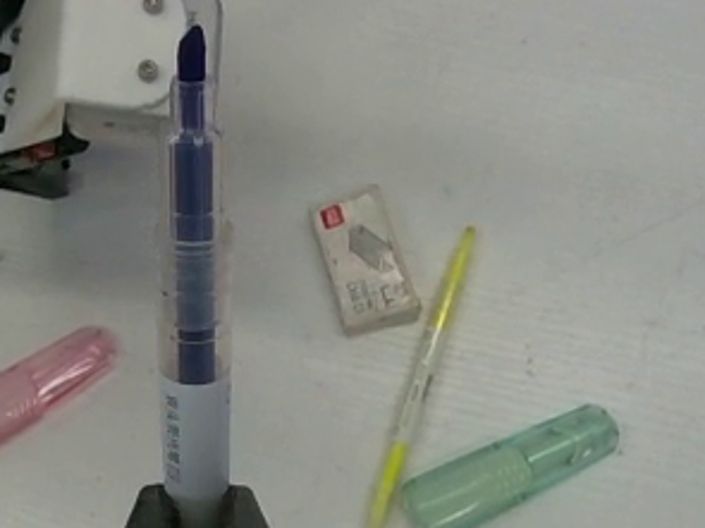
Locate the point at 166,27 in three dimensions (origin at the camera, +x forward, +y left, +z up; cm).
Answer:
(26.0, 5.1, 6.4)

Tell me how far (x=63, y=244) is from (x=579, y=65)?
231 mm

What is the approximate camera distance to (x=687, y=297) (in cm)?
38.9

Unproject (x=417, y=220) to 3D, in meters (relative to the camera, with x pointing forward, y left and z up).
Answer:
(0.403, -0.026, 0.017)

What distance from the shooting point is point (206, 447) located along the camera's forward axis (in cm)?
12.6

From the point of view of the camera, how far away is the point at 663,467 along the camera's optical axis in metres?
0.374

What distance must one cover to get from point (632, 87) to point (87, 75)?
244 mm

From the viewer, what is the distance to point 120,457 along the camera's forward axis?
0.385 metres

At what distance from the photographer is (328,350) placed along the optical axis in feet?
1.285

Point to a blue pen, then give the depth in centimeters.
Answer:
(189, 285), 11.5 centimeters

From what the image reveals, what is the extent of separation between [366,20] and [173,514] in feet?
1.090

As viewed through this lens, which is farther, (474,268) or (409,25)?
(409,25)

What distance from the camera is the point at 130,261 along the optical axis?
0.406m

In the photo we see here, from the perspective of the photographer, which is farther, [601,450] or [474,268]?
[474,268]

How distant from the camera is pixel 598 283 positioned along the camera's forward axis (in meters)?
0.393

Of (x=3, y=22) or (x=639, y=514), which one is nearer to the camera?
(x=3, y=22)

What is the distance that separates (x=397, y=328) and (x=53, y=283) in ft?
0.498

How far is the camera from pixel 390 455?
1.239 ft
